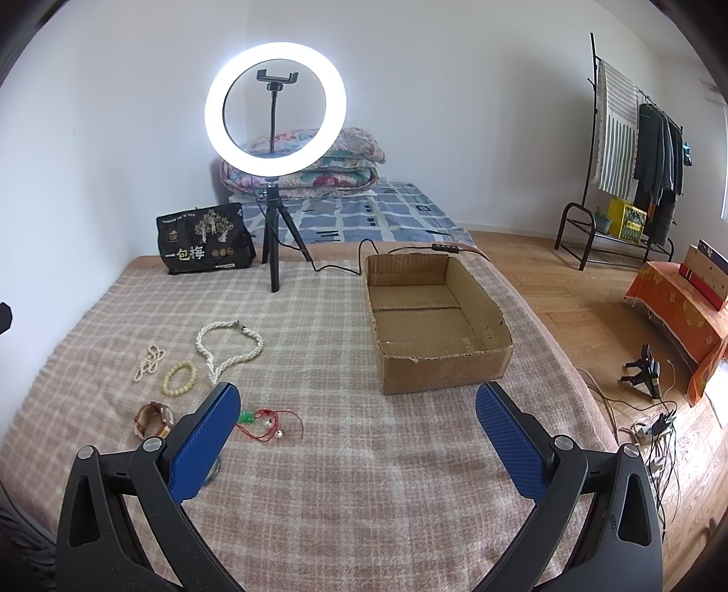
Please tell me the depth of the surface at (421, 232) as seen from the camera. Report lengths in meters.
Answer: 0.815 m
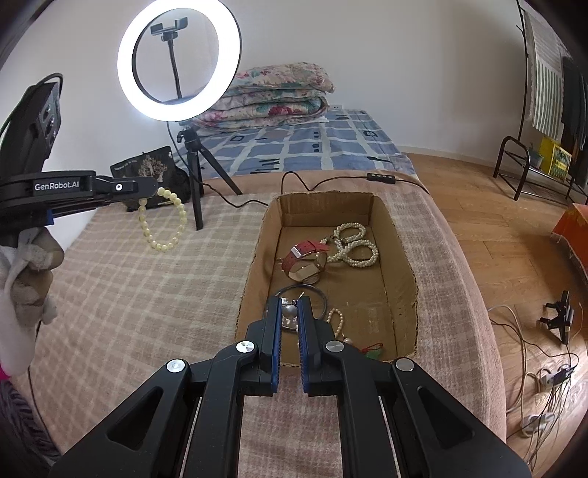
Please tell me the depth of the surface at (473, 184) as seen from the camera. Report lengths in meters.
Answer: 1.063 m
